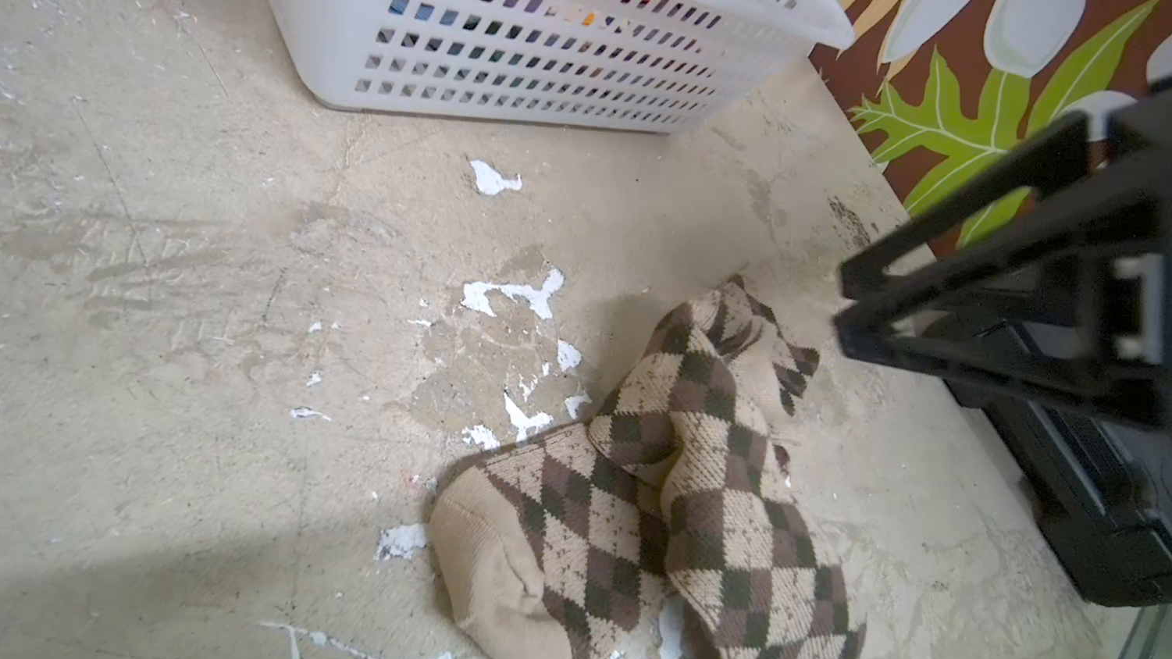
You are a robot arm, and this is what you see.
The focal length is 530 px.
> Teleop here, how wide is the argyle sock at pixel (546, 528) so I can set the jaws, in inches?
3.1 in
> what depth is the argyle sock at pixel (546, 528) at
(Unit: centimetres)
19.5 cm
